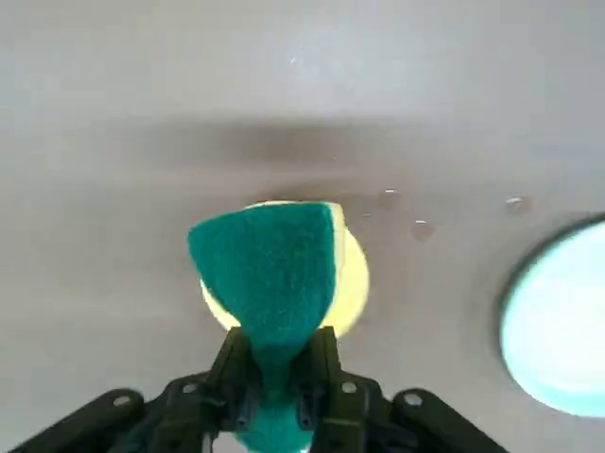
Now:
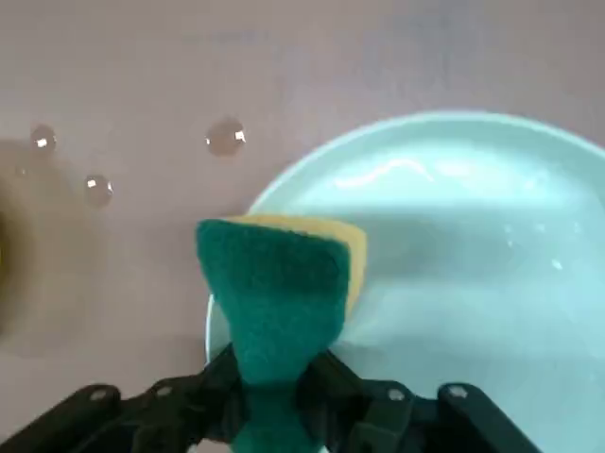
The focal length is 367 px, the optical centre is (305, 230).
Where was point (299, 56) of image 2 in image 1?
[567, 170]
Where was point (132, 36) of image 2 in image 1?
[465, 145]
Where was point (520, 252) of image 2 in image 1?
out of view
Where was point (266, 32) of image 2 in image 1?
[551, 155]
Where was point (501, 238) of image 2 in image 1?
out of view
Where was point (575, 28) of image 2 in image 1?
out of view
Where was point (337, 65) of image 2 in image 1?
[587, 177]
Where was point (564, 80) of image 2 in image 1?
out of view
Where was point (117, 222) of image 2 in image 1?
[431, 252]
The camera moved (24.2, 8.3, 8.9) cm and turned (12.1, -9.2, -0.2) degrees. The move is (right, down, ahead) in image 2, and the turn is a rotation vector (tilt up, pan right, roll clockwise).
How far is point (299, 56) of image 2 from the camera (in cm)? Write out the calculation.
Match in image 1: (567, 170)
Lens distortion: small
Without the rotation = (567, 170) rotated by (-12.1, 9.2, 0.2) degrees = (664, 246)
Shift in x = 664 - 299 = 365 px
Pixels from centre = 664 - 305 = 359 px
Depth = (focal length × move right - pixels from centre × move ahead) / shift = (367 × 24.2 - 359 × 8.9) / 365 = (8881.4 - 3195.1) / 365 = 5686.3 / 365 = 15.6 cm
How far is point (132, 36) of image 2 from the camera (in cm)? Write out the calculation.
Match in image 1: (465, 145)
Lens distortion: small
Without the rotation = (465, 145) rotated by (-12.1, 9.2, 0.2) degrees = (536, 221)
Shift in x = 536 - 132 = 404 px
Pixels from centre = 536 - 305 = 231 px
Depth = (focal length × move right - pixels from centre × move ahead) / shift = (367 × 24.2 - 231 × 8.9) / 404 = (8881.4 - 2055.9) / 404 = 6825.5 / 404 = 16.9 cm
